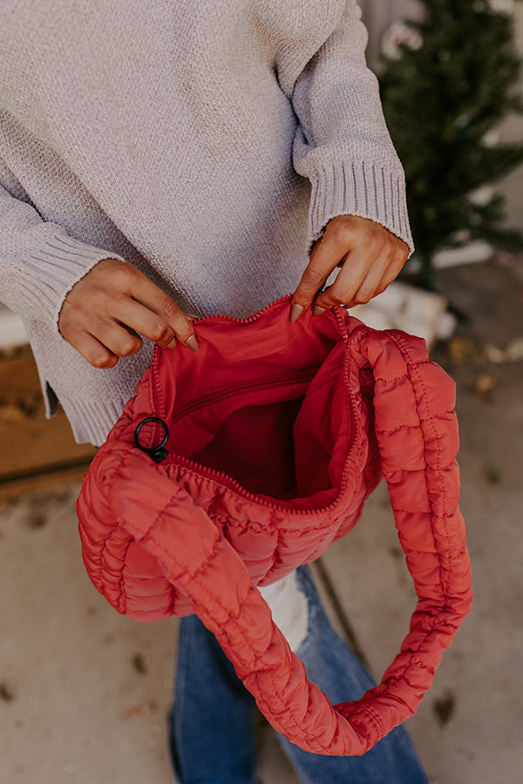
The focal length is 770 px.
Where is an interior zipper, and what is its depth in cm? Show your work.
Position in the image: (240, 390)
Edge pixels: (156, 404), (316, 369)
Size in pixels = √((316 − 156)² + (404 − 369)²) = 164 px
Physical size ≈ 18.6 cm
Depth = focal length × physical size ÷ size in pixels = 770 × 18.6 ÷ 164 = 87.3 cm
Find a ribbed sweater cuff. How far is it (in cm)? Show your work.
Position in the image: (57, 273)
Edge pixels: (34, 318), (80, 242)
Size in pixels = √((80 − 34)² + (318 − 242)²) = 89 px
Physical size ≈ 8.5 cm
Depth = focal length × physical size ÷ size in pixels = 770 × 8.5 ÷ 89 = 73.5 cm
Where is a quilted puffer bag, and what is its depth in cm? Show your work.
Position in the image: (280, 500)
Edge pixels: (220, 319), (363, 751)
Size in pixels = √((363 − 220)² + (751 − 319)²) = 455 px
Physical size ≈ 44.8 cm
Depth = focal length × physical size ÷ size in pixels = 770 × 44.8 ÷ 455 = 75.8 cm
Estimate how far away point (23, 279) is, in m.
0.748
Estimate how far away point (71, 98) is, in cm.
72.8
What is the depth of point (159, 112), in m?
0.773
